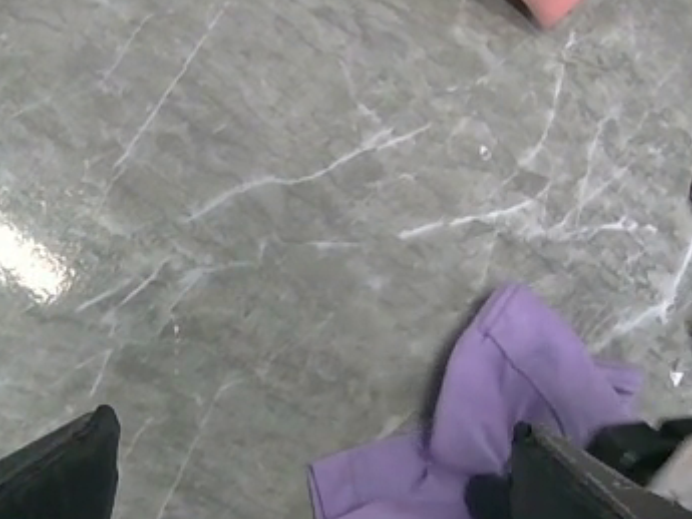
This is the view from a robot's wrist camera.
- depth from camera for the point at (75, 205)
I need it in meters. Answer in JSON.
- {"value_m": 0.308}
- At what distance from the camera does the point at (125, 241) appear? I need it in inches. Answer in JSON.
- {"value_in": 12.4}
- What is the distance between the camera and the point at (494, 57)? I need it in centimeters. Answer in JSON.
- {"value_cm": 40.7}
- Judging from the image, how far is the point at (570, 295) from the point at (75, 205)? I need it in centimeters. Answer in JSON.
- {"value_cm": 25.2}
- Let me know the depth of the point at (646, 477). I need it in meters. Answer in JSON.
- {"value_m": 0.249}
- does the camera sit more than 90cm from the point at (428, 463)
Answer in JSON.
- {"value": false}
